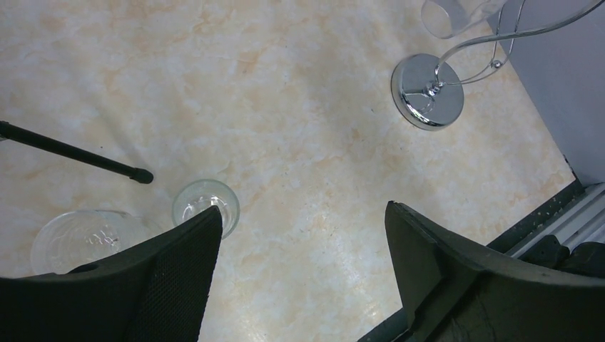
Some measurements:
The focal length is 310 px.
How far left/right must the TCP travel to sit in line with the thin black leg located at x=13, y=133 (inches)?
Left: 10 in

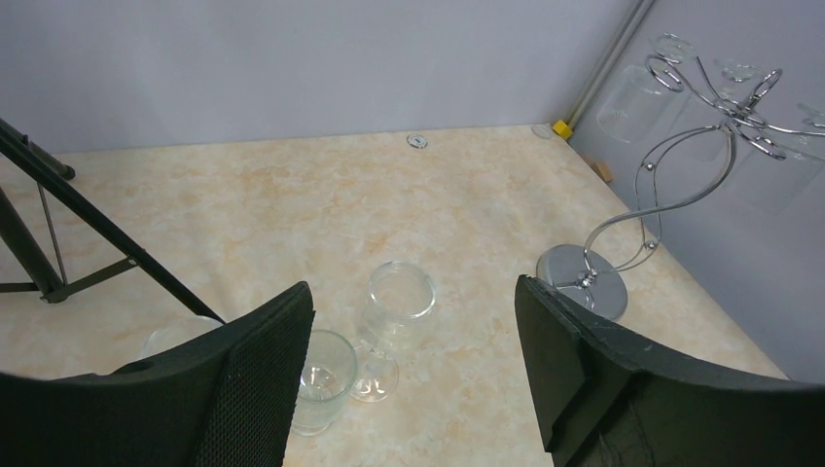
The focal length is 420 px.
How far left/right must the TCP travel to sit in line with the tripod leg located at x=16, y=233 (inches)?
Left: 14 in

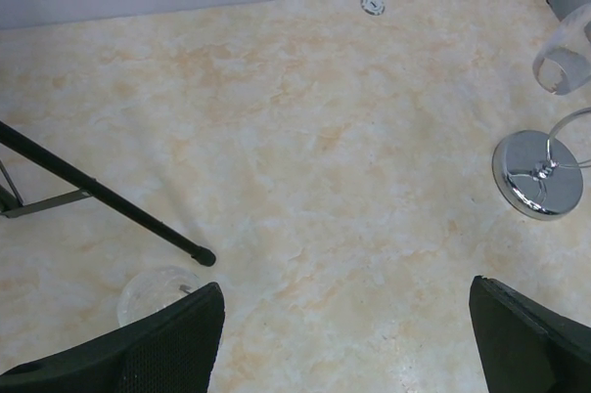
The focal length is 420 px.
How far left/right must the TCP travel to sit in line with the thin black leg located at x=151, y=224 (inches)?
Left: 8 in

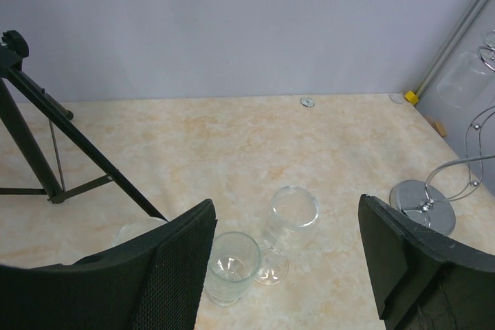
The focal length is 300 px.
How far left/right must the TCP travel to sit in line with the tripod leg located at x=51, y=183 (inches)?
Left: 13 in

